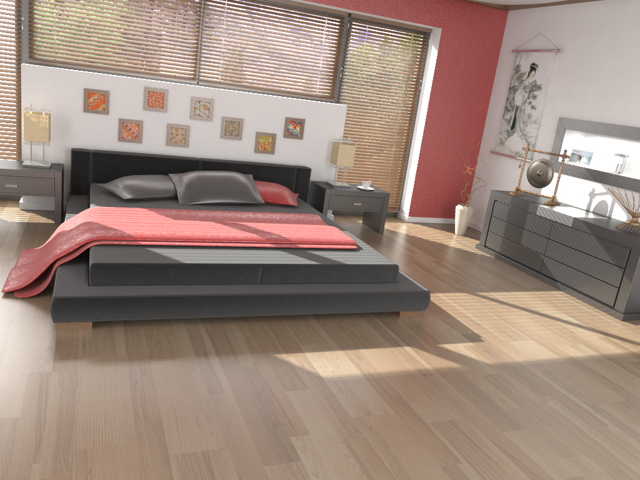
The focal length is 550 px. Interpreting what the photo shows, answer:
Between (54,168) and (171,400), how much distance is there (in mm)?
2946

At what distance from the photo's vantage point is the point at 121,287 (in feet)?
9.59

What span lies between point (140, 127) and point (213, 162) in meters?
0.69

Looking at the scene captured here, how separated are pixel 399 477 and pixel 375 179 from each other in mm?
4529

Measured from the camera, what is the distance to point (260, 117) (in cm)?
528

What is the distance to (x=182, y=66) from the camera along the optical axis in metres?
5.14

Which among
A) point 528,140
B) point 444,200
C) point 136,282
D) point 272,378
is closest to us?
point 272,378

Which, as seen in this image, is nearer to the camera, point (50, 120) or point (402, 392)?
point (402, 392)

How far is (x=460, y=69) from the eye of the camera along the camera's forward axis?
19.8 ft

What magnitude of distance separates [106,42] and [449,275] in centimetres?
358

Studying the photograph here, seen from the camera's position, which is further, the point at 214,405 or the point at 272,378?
the point at 272,378

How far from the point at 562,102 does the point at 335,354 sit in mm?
3814

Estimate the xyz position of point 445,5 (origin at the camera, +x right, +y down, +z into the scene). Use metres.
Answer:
(1.31, -2.43, 5.76)

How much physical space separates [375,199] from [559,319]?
2186mm

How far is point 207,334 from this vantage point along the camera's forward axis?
294cm

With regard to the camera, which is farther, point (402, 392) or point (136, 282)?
point (136, 282)

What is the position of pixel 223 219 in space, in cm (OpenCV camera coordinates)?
(-70, -15, 399)

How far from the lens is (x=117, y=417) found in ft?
7.07

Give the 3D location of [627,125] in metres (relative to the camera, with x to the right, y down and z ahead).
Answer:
(2.59, -0.97, 4.68)

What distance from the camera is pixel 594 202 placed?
4.97 metres

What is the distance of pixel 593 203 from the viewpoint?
4.98 meters

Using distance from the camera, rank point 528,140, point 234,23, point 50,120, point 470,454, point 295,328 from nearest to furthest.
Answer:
point 470,454
point 295,328
point 50,120
point 234,23
point 528,140

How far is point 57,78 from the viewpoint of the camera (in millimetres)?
4569
